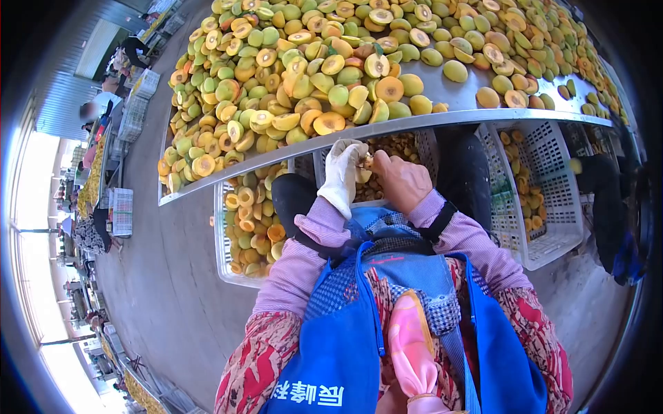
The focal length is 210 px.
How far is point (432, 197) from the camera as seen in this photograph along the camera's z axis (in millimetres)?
297

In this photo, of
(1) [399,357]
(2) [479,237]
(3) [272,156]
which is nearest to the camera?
(1) [399,357]

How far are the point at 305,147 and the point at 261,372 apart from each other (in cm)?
41.0

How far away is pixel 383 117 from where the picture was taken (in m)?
0.391

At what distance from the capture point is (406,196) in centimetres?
30.2

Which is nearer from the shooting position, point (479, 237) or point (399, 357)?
point (399, 357)

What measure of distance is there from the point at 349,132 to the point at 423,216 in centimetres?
22.3

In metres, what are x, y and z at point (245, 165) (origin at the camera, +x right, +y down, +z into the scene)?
(-0.207, -0.120, 0.485)

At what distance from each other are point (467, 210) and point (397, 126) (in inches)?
8.46

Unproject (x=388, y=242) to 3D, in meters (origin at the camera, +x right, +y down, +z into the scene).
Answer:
(0.108, 0.052, 0.376)

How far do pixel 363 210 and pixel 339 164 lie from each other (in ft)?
0.630

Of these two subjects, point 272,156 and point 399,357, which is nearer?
point 399,357

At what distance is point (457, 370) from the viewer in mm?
117

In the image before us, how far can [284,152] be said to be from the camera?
1.484 ft

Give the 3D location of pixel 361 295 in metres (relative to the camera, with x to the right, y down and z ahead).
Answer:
(0.032, 0.080, 0.199)

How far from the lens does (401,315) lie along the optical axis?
0.164m

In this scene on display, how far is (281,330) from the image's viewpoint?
0.697 ft

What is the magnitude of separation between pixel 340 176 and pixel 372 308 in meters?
0.200

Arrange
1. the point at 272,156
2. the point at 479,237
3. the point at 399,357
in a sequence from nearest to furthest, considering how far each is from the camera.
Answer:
the point at 399,357, the point at 479,237, the point at 272,156

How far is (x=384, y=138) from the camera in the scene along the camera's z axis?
0.812 m

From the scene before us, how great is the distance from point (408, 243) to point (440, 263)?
0.129m

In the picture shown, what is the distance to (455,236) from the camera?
27.1 cm

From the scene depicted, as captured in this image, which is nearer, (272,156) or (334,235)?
(334,235)
